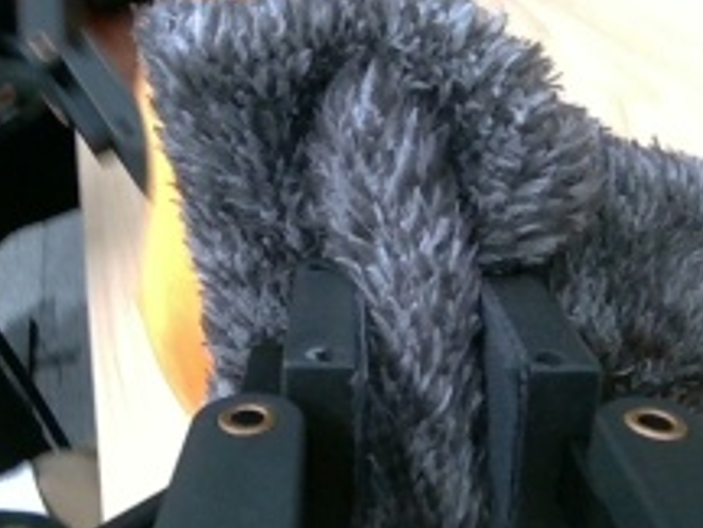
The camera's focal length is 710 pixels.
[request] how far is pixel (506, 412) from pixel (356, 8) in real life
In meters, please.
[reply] 0.050
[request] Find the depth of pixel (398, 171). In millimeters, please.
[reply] 85
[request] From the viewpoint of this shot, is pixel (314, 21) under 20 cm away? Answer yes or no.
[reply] yes
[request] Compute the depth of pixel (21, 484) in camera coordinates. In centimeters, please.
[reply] 38.0
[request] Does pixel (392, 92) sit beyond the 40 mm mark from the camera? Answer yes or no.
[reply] yes
